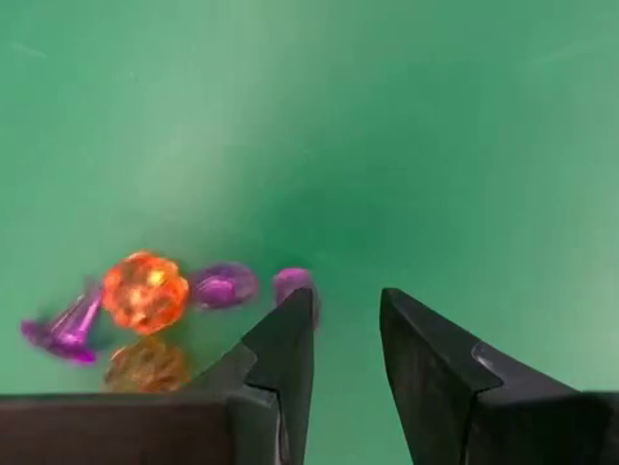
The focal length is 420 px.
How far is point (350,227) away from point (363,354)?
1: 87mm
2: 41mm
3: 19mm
2
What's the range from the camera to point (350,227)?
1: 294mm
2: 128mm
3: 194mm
2
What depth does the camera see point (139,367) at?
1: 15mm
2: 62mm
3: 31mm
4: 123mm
4
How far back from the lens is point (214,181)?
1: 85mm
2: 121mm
2
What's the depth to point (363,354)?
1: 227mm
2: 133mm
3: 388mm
2
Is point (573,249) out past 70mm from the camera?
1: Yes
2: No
1
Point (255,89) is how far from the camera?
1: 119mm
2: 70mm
1
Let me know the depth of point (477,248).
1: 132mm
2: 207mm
1
